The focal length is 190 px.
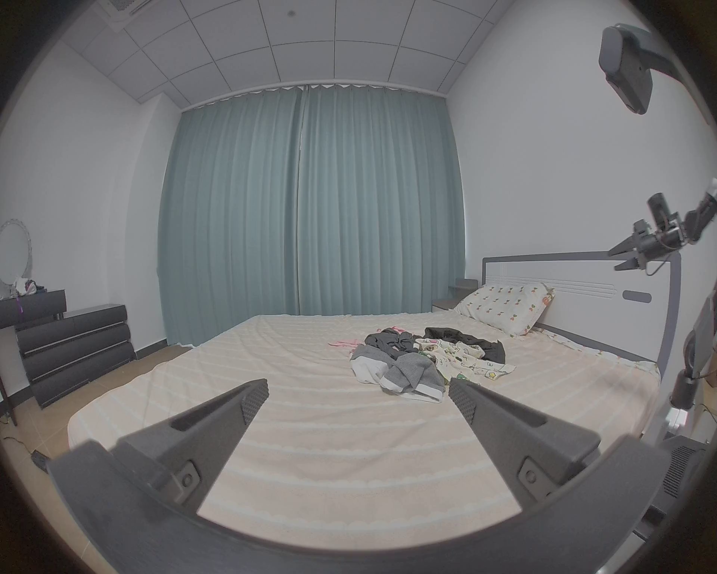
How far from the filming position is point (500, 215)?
1268 mm

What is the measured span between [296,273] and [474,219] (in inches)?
68.87

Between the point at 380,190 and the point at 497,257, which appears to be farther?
the point at 380,190

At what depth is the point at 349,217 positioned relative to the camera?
1.704 m

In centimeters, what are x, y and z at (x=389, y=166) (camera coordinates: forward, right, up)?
(168.7, 30.9, 116.3)

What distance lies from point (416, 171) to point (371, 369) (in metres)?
1.889

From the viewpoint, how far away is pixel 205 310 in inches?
64.83

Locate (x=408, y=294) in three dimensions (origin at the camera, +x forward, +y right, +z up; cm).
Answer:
(182.0, 48.6, -7.3)

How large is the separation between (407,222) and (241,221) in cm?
156.9

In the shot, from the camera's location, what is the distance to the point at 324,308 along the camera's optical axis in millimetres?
1752

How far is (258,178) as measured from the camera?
157.9 cm

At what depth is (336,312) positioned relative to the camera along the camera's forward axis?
176.2cm

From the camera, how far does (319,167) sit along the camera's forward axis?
1629mm

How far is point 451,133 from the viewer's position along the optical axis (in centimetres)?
169.9

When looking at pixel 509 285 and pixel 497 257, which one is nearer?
pixel 509 285

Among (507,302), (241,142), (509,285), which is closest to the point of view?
(507,302)

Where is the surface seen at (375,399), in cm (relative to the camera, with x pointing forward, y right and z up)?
(48.7, 4.8, -31.1)

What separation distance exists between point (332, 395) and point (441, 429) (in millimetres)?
305

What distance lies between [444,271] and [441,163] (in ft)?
3.756

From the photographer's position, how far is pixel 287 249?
5.481ft

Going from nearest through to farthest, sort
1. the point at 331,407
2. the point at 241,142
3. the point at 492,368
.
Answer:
the point at 331,407 → the point at 492,368 → the point at 241,142

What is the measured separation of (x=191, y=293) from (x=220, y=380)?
1676mm
